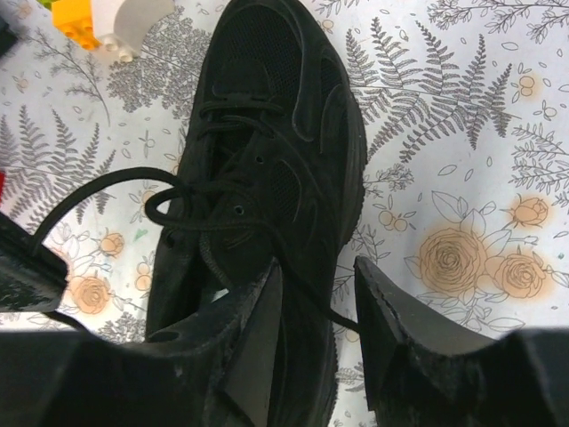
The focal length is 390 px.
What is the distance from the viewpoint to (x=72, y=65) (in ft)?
1.062

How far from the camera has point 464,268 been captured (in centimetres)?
22.7

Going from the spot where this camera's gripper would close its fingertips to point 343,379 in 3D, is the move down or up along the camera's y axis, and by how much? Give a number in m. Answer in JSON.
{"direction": "down", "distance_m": 0.084}

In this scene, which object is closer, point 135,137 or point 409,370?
point 409,370

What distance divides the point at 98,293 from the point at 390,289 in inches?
9.85

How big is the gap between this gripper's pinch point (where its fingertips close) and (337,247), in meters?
0.062

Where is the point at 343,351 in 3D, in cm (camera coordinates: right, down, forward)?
(3.8, 8.7, 23.9)

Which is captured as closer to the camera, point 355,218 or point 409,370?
point 409,370

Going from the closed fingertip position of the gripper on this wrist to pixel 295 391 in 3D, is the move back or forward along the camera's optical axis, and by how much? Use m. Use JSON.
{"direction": "forward", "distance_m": 0.021}

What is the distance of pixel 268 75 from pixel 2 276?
0.141 meters

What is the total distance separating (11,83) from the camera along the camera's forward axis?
1.106 feet

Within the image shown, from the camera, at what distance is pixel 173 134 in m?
0.291

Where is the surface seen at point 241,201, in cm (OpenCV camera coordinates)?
(-1.8, -0.5, 16.5)

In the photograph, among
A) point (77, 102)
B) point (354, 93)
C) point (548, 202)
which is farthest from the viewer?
point (77, 102)

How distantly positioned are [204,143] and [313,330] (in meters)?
0.103

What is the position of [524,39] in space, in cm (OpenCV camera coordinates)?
(15.6, -11.3, 23.6)

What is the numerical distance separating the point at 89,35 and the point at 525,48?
31.1 centimetres

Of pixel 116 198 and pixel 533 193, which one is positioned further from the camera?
pixel 116 198

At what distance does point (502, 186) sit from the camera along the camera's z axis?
22.8cm

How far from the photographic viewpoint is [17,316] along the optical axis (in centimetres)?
30.5

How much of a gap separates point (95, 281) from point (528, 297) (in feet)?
0.961

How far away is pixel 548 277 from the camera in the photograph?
214mm

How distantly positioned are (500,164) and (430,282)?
0.283 feet

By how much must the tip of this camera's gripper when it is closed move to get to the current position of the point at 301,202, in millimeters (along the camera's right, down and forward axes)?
(-4, -25, 38)

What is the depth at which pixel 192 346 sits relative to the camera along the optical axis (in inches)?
2.63

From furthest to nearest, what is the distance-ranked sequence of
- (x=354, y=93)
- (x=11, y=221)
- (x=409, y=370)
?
(x=354, y=93) > (x=11, y=221) > (x=409, y=370)

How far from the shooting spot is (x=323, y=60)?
21.7 centimetres
